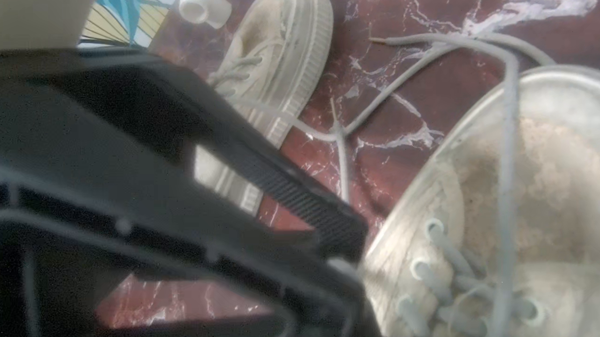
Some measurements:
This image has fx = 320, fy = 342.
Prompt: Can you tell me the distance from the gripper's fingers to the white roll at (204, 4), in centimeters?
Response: I'd put it at 39.9 centimeters.

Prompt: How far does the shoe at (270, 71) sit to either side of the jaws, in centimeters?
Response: 5.9 centimeters to the left, approximately.

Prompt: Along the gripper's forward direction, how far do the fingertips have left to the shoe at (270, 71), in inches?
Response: The shoe at (270, 71) is 7.1 inches ahead.

